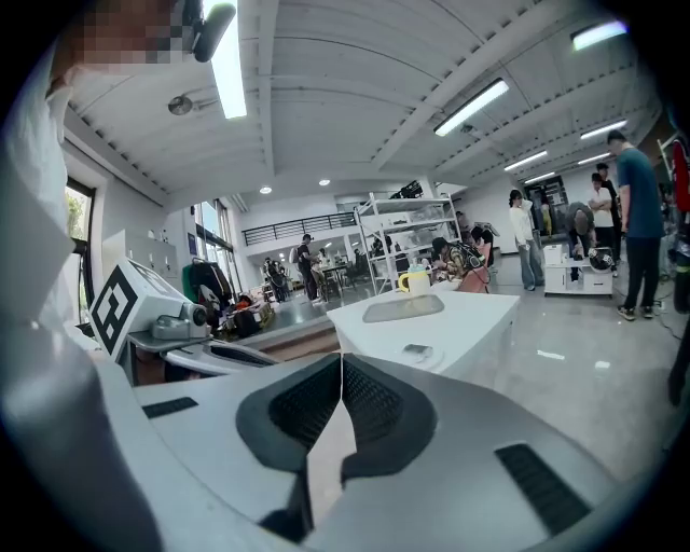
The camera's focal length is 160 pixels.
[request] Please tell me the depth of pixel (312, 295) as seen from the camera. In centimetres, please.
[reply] approximately 394.4 cm
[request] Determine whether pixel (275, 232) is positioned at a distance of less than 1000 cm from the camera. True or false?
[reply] true
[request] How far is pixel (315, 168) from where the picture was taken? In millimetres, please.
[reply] approximately 2485 mm
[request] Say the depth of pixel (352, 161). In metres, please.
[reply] approximately 2.651 m
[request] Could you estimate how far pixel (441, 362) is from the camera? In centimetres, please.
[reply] approximately 31.5 cm
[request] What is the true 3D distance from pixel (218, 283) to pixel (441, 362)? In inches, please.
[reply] approximately 132.2 in
